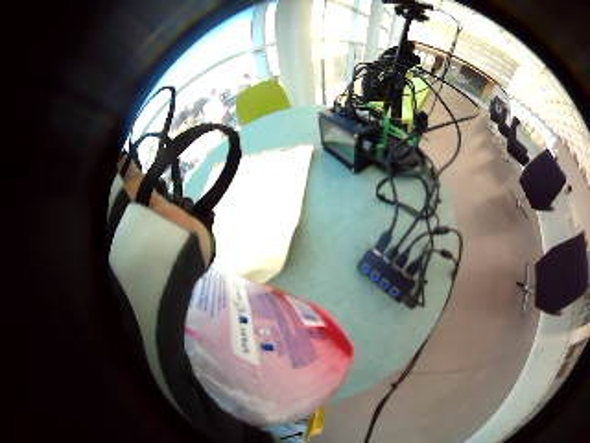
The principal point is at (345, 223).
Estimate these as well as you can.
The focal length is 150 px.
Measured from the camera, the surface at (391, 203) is 278 millimetres away.
